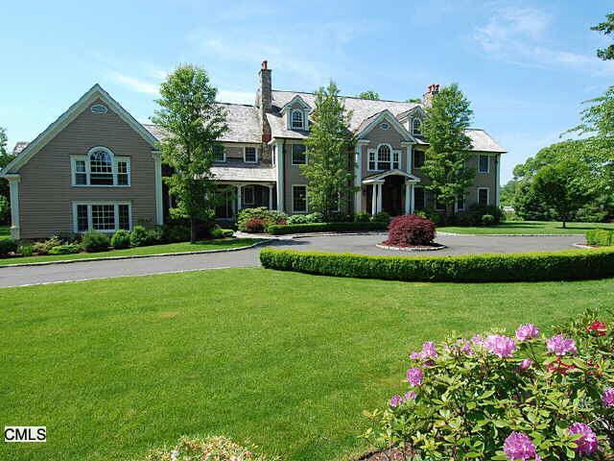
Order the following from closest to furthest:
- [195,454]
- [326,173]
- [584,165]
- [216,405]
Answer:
[195,454], [216,405], [584,165], [326,173]

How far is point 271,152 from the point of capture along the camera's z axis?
107 ft

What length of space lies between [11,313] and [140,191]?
57.3 feet

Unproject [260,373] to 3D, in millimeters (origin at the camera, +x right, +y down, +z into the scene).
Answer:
(-667, 2044, 5348)

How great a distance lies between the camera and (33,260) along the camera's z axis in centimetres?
1720

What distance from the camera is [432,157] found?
3466 cm

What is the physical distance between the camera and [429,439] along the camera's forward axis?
7.82 feet

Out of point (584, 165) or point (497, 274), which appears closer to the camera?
point (497, 274)

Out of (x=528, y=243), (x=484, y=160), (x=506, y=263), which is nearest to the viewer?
(x=506, y=263)

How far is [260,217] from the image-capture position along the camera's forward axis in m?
27.9

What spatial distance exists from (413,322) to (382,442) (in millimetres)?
5115

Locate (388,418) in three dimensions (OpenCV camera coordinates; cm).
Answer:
(56, 129, 256)

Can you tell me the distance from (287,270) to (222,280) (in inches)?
105

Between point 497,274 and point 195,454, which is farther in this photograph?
point 497,274

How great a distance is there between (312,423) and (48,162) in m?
25.3

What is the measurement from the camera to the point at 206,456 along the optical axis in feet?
8.13

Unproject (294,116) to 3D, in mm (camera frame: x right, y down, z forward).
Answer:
(-1126, -9882, 32406)

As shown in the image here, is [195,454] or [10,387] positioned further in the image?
[10,387]

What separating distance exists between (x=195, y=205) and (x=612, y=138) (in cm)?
2004

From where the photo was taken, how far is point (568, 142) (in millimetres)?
18125

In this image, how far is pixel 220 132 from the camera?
2277 cm

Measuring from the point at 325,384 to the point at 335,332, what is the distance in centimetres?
190

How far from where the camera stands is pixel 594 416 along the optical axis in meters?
2.41
